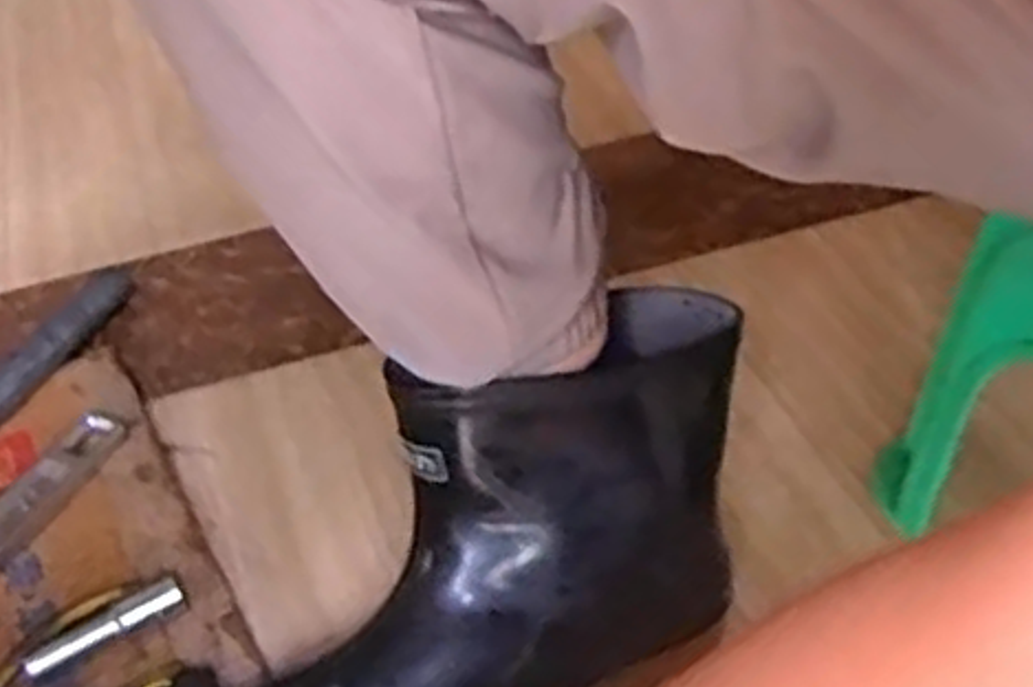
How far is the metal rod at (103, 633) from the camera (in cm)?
60.6
